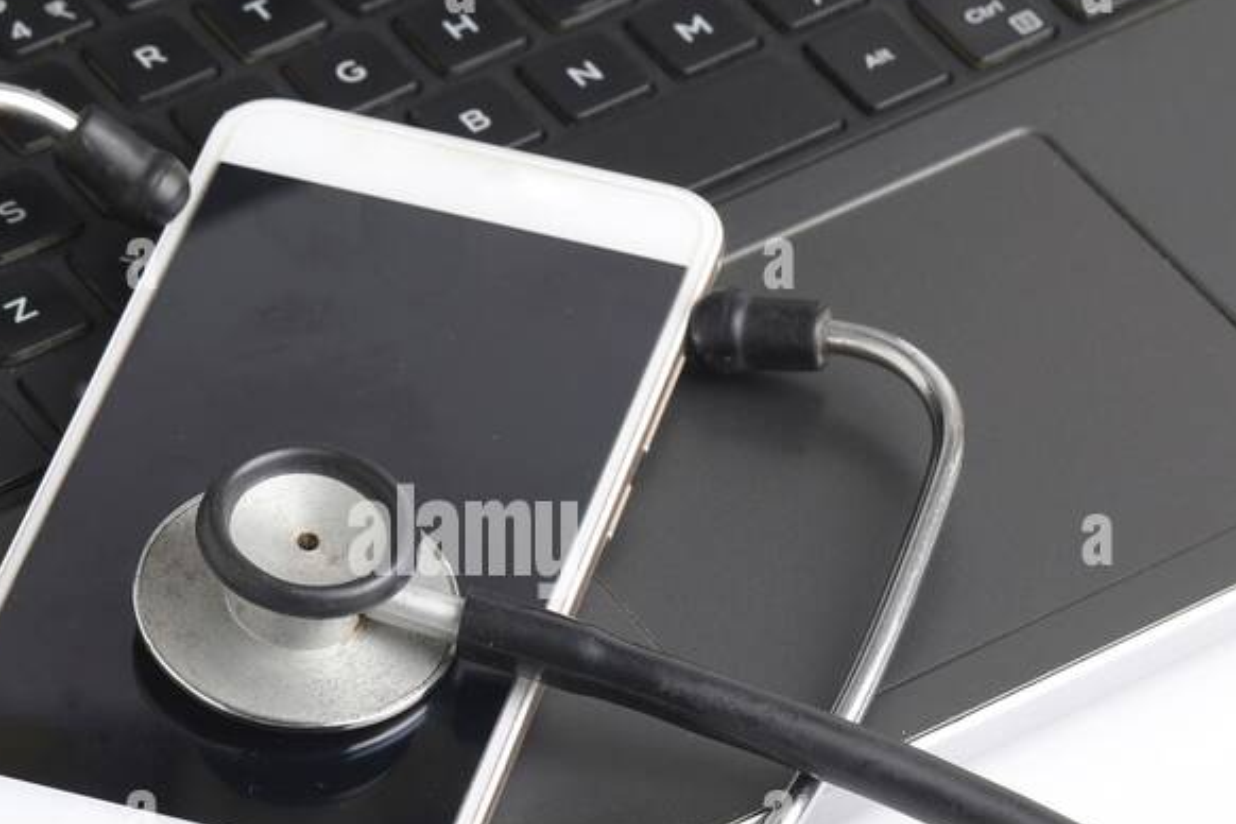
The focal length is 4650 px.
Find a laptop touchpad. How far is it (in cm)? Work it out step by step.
Position in the image: (1041, 417)
Edge pixels: (599, 578), (1228, 323)
Size in the image = √((1228 − 599)² + (578 − 323)²) = 679 px
Actual size ≈ 10.0 cm
Distance = focal length × actual size / size in the image = 4650 × 10.0 / 679 = 68.5 cm
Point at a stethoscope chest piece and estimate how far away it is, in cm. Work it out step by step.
Position in the image: (298, 597)
Edge pixels: (139, 557), (451, 636)
Size in the image = √((451 − 139)² + (636 − 557)²) = 322 px
Actual size ≈ 4.4 cm
Distance = focal length × actual size / size in the image = 4650 × 4.4 / 322 = 63.5 cm
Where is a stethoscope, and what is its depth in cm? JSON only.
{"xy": [364, 661], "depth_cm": 63.9}
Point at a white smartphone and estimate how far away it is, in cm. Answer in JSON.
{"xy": [245, 368], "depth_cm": 67.8}
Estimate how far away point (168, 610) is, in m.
0.64
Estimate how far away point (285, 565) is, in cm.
63.1
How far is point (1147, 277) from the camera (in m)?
0.71
